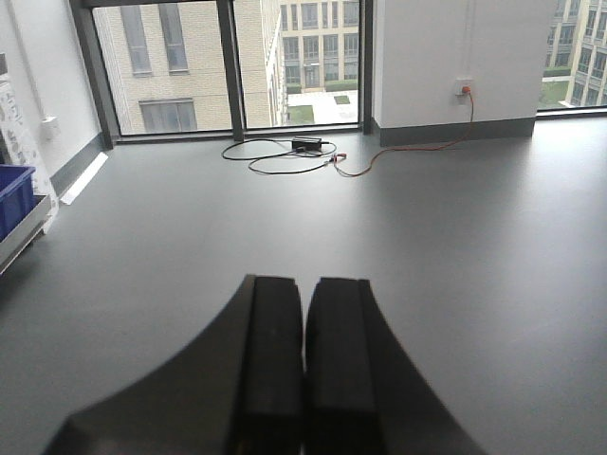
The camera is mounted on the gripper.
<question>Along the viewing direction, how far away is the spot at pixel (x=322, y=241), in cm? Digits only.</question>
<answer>181.0</answer>
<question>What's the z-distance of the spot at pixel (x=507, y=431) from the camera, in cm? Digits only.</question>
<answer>103.3</answer>
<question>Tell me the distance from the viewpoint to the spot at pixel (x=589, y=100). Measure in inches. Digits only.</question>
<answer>113.0</answer>
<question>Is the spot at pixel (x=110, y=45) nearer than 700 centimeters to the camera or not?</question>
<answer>Yes</answer>
